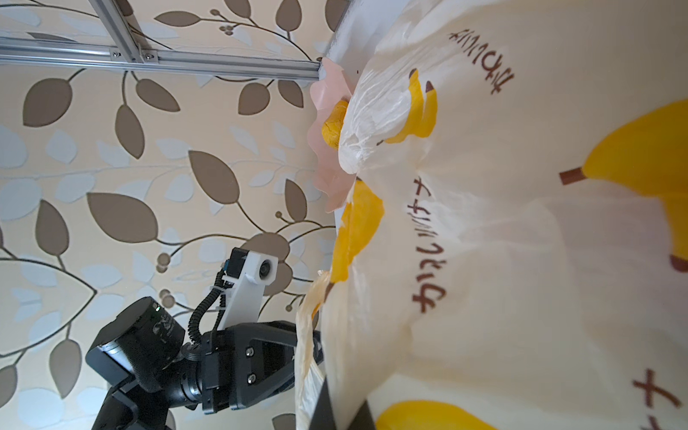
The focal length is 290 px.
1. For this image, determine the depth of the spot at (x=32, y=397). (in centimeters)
57.4 cm
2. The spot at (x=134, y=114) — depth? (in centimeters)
69.2 cm
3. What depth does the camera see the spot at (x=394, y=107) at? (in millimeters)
185 mm
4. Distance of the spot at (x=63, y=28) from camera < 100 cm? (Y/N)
Y
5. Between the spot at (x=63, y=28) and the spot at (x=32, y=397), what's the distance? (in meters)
0.711 m
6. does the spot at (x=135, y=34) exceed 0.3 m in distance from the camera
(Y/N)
Y
